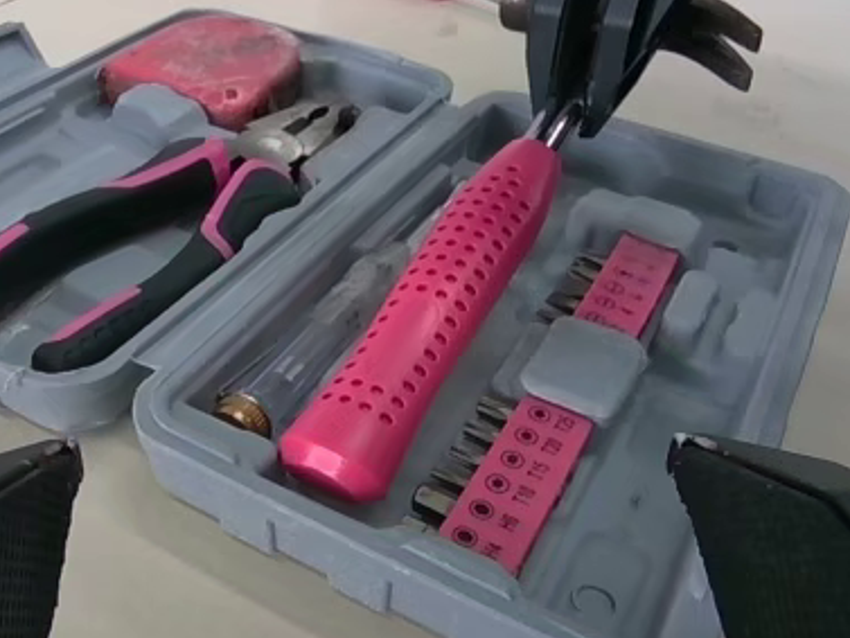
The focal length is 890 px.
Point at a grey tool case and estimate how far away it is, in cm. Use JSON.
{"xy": [607, 618], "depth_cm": 16.1}
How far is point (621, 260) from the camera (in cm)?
23.3
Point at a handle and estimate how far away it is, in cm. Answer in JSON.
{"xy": [346, 447], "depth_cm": 17.3}
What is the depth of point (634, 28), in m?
0.21
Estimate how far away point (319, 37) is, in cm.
33.0
